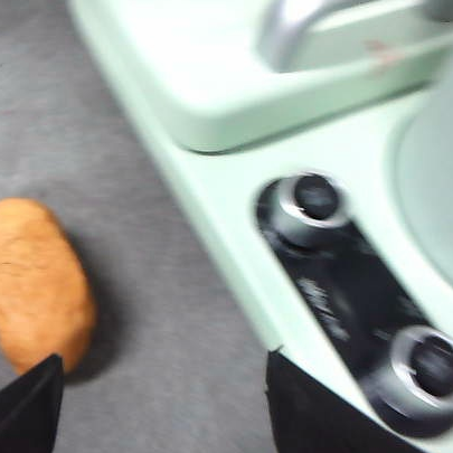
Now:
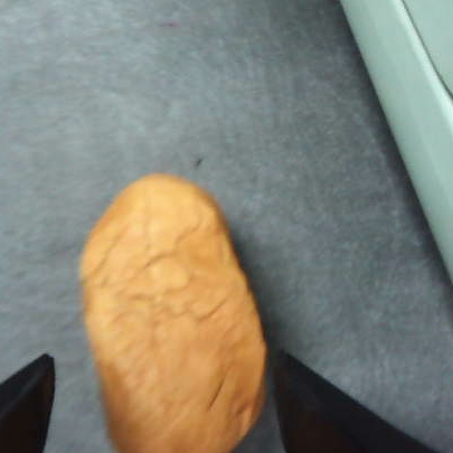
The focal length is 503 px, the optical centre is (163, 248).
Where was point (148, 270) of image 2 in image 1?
[8, 247]
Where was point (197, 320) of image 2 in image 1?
[41, 269]
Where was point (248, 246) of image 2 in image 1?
[83, 239]
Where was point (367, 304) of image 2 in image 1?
[159, 260]
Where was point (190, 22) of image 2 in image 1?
[24, 109]
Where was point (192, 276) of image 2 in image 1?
[35, 246]
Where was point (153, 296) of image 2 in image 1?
[13, 261]
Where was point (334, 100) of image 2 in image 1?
[124, 145]
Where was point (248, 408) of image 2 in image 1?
[80, 311]
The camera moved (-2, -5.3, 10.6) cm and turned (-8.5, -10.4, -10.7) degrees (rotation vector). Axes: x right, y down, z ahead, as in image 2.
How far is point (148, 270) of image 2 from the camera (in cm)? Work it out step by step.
In image 1: (8, 247)
Lens distortion: small
Without the rotation = (8, 247) rotated by (8.5, 10.4, 10.7) degrees = (111, 154)
Parallax in y = 154 - 270 = -116 px
Pixels from centre = 154 - 248 = -94 px
Depth = (focal length * move down - pixels from centre * move ahead) / parallax = (503 * (-5.3) - (-94) * 10.6) / (-116) = (-2665.9 - (-996.4)) / (-116) = -1669.5 / (-116) = 14.4 cm
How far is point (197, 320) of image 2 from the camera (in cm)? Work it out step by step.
In image 1: (41, 269)
Lens distortion: small
Without the rotation = (41, 269) rotated by (8.5, 10.4, 10.7) degrees = (139, 181)
Parallax in y = 181 - 320 = -139 px
Pixels from centre = 181 - 248 = -67 px
Depth = (focal length * move down - pixels from centre * move ahead) / parallax = (503 * (-5.3) - (-67) * 10.6) / (-139) = (-2665.9 - (-710.2)) / (-139) = -1955.7 / (-139) = 14.1 cm
